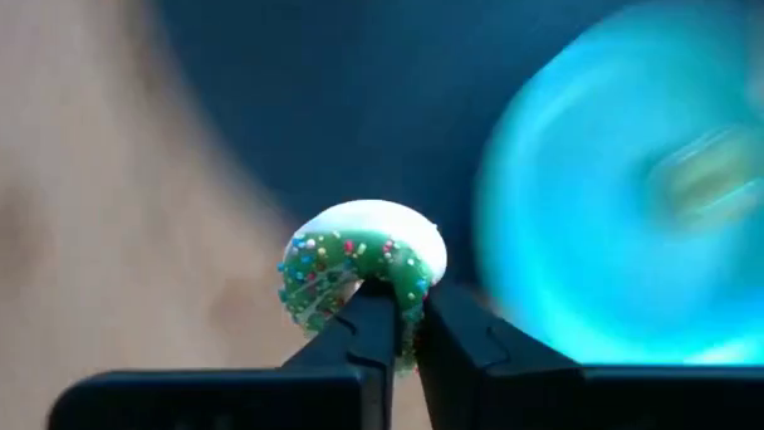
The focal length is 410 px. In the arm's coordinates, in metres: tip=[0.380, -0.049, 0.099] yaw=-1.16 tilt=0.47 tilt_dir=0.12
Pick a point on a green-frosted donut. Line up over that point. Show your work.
Green-frosted donut: at (362, 264)
Going straight down, the gripper lands at: (362, 267)
Error right in the picture ~ -0.015 m
Error up in the picture ~ 0.005 m
Picture right, in the arm's axes = (cos(yaw), sin(yaw)) = (cos(-1.16), sin(-1.16)) = (0.399, -0.917)
Picture up, in the arm's axes = (-sin(yaw), cos(yaw)) = (0.917, 0.399)
Move = error right * picture right + error up * picture up = -0.015 * (0.399, -0.917) + 0.005 * (0.917, 0.399) = (-0.001, 0.016) m
Target = tip + move = (0.380, -0.049) + (-0.001, 0.016) = (0.379, -0.033) m
Distance to move = sqrt((-0.001)**2 + 0.016**2) = 0.016 m
Lined up already (within 0.02 m)? 0.016 < 0.02, so yes
